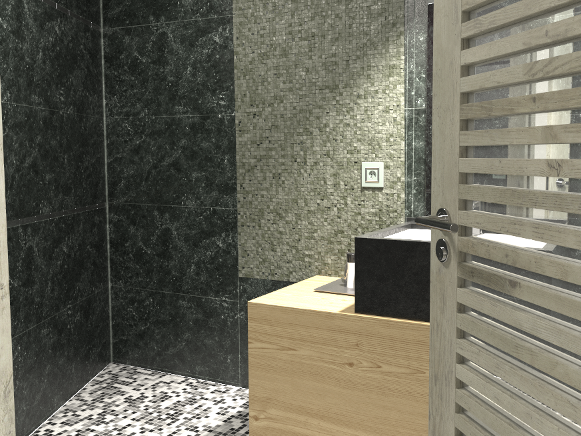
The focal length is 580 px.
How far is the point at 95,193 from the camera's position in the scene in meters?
3.86

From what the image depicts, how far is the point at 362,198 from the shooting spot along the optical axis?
3051 mm

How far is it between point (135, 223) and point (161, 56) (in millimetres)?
1070

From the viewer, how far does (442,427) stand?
1543mm

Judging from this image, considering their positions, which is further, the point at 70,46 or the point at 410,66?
the point at 70,46

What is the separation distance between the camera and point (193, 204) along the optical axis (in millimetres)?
3654

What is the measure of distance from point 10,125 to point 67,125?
0.57m

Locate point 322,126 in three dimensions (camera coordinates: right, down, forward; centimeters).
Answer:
(18, -49, 314)

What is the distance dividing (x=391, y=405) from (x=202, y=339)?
5.38 ft

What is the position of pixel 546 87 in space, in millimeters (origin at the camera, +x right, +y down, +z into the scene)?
(514, -263, 1112)

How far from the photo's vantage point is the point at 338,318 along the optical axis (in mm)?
2464

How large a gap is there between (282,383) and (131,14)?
98.0 inches

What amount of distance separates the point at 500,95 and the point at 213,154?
246 cm

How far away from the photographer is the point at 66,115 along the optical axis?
11.3ft

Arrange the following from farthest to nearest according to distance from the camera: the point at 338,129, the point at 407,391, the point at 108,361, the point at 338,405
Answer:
the point at 108,361 → the point at 338,129 → the point at 338,405 → the point at 407,391

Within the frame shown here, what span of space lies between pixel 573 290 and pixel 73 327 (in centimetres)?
312

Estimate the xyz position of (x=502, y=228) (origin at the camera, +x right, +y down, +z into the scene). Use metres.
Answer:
(0.47, 0.02, 1.24)

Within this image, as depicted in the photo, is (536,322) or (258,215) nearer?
(536,322)

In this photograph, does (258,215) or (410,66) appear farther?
(258,215)

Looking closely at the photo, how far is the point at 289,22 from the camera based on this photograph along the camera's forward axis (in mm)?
3182

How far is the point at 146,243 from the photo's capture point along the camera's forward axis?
3.88 meters

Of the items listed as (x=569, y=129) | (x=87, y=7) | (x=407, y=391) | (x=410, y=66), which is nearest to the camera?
(x=569, y=129)

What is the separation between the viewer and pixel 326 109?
123 inches
